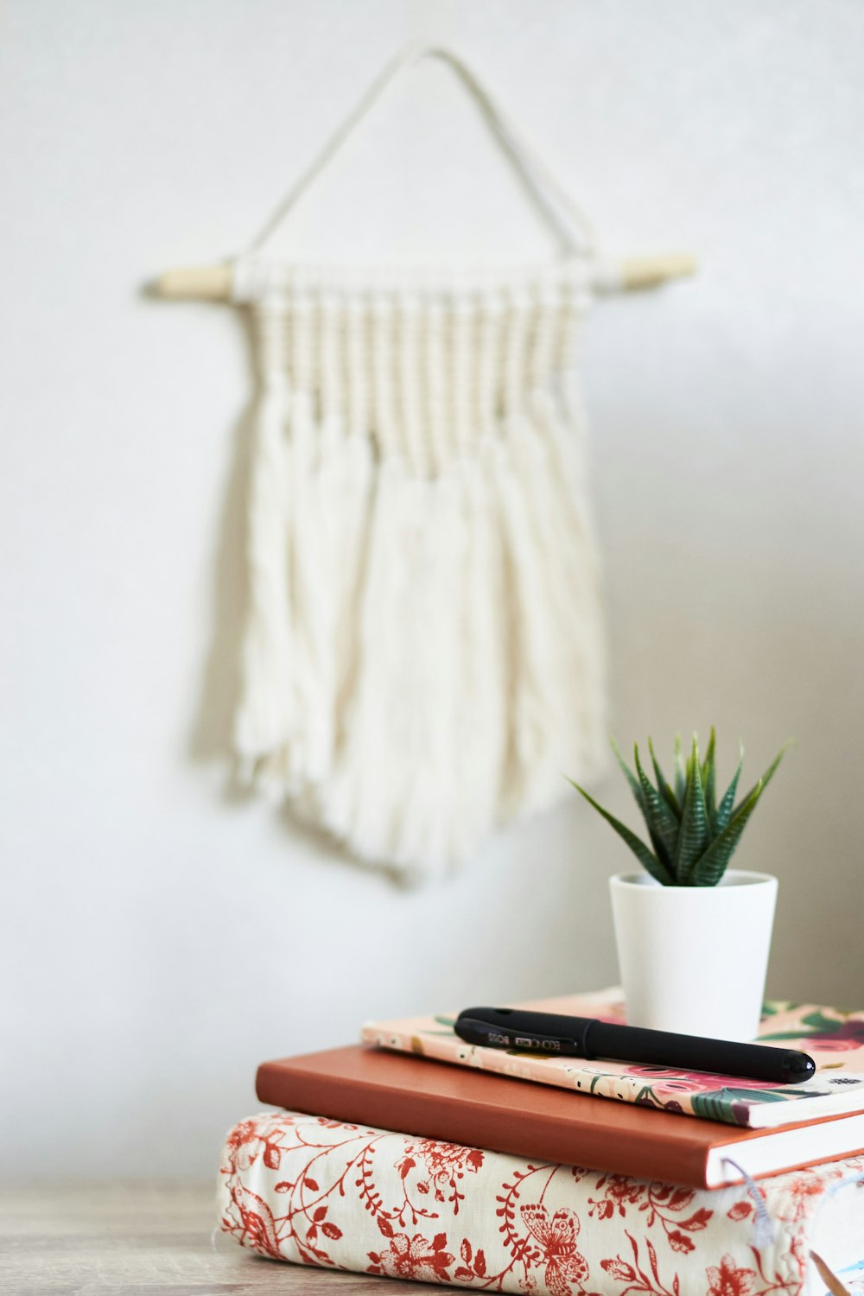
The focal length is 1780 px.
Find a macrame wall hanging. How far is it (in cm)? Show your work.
Pixel: (419, 534)
Endpoints: (412, 871), (438, 48)
Span in the image = √((438 − 412)² + (871 − 48)²) = 823 px
Real span ≈ 43.3 cm
Distance from the camera = focal length × real span ÷ span in the image = 1780 × 43.3 ÷ 823 = 93.7 cm
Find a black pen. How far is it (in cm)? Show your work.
Pixel: (627, 1045)
Endpoints: (456, 1021), (814, 1068)
Span in the image = √((814 − 456)² + (1068 − 1021)²) = 361 px
Real span ≈ 13.8 cm
Distance from the camera = focal length × real span ÷ span in the image = 1780 × 13.8 ÷ 361 = 68.0 cm
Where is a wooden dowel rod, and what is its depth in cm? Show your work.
Pixel: (619, 276)
Endpoints: (153, 284), (693, 269)
Span in the image = √((693 − 153)² + (284 − 269)²) = 540 px
Real span ≈ 28.3 cm
Distance from the camera = focal length × real span ÷ span in the image = 1780 × 28.3 ÷ 540 = 93.3 cm
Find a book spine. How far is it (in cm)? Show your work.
Pixel: (480, 1125)
Endpoints: (256, 1083), (702, 1168)
Span in the image = √((702 − 256)² + (1168 − 1083)²) = 454 px
Real span ≈ 16.8 cm
Distance from the camera = focal length × real span ÷ span in the image = 1780 × 16.8 ÷ 454 = 65.9 cm
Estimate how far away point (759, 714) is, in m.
0.95
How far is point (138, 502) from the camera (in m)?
0.94
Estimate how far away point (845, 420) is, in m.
0.95
